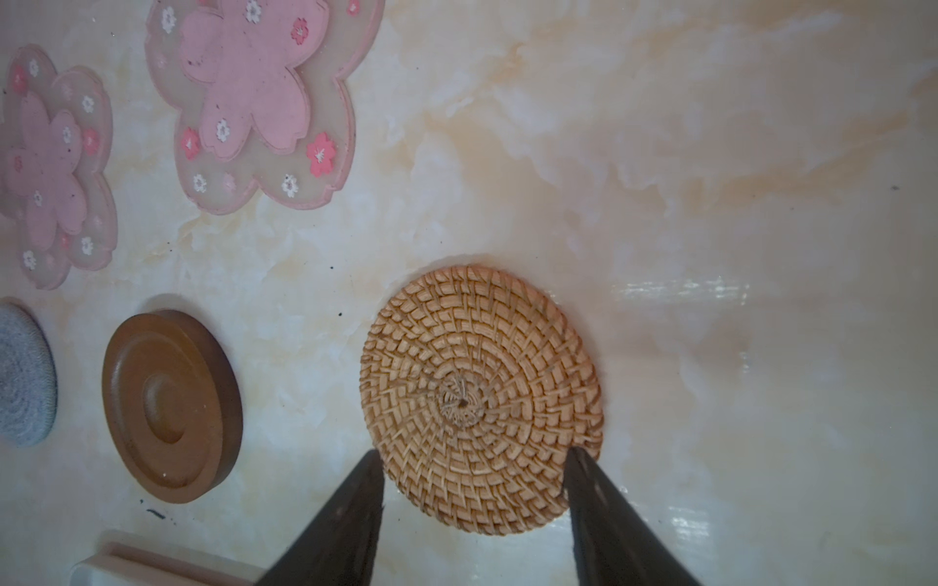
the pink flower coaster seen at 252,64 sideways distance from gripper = Left: 11.1 cm
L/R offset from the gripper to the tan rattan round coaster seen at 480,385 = Right: 0.5 cm
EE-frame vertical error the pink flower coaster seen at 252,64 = Up: 10.4 cm
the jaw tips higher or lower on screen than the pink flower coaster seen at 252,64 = Lower
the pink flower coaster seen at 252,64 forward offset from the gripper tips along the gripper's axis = 13.6 cm
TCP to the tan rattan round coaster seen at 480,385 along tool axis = 4.2 cm
